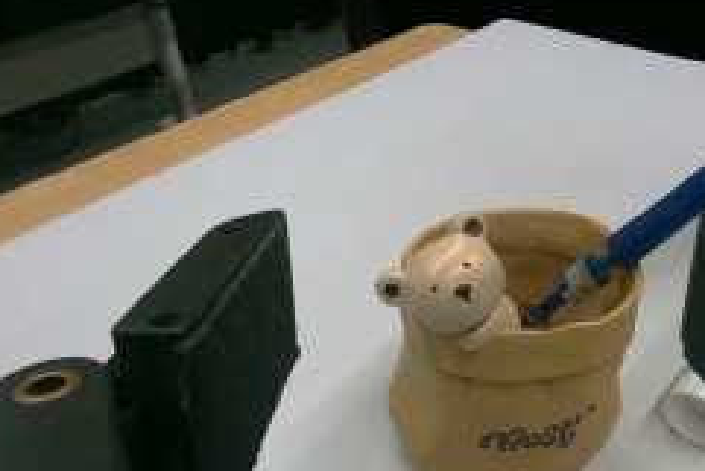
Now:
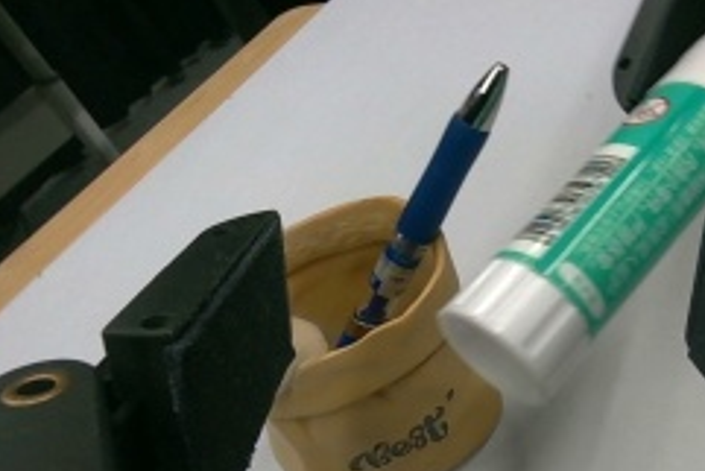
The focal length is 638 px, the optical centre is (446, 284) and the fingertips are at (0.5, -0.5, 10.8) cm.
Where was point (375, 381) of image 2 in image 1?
[548, 370]
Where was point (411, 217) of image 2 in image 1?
[624, 239]
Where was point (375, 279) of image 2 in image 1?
[564, 282]
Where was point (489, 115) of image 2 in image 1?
out of view
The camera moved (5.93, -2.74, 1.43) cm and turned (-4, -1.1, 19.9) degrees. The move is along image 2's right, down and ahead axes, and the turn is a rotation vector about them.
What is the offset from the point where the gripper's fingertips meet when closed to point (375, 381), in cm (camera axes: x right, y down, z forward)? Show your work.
Same point in image 1: (548, 370)
Lens distortion: small
Without the rotation = (548, 370) rotated by (4, 1.1, -19.9) degrees = (575, 284)
Shift in x = 575 - 375 = 200 px
Pixels from centre = 575 - 446 = 129 px
Depth = (focal length · move right - pixels from centre · move ahead) / shift = (638 · 5.93 - 129 · 1.43) / 200 = (3783.34 - 184.47) / 200 = 3598.87 / 200 = 18.0 cm
Right of the camera = (x - centre x) · depth / focal length = (375 - 446) · 18.0 / 638 = -2.0 cm
Down from the camera = (y - centre y) · depth / focal length = (381 - 284) · 18.0 / 638 = 2.7 cm
Offset = (right, down, depth) - fingertips = (-2.0, 2.7, 18.0) - (0.5, -0.5, 10.8) = (-2.5, 3.2, 7.2) cm
Between the fingers? no
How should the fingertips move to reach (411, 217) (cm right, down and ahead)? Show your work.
Same point in image 1: (624, 239)
Lens distortion: small
Without the rotation = (624, 239) rotated by (4, 1.1, -19.9) degrees = (605, 133)
Shift in x = 605 - 411 = 194 px
Pixels from centre = 605 - 446 = 159 px
Depth = (focal length · move right - pixels from centre · move ahead) / shift = (638 · 5.93 - 159 · 1.43) / 194 = (3783.34 - 227.37) / 194 = 3555.97 / 194 = 18.3 cm
Right of the camera = (x - centre x) · depth / focal length = (411 - 446) · 18.3 / 638 = -1.0 cm
Down from the camera = (y - centre y) · depth / focal length = (217 - 284) · 18.3 / 638 = -1.9 cm
Offset = (right, down, depth) - fingertips = (-1.0, -1.9, 18.3) - (0.5, -0.5, 10.8) = (-1.5, -1.4, 7.5) cm
Between the fingers? no
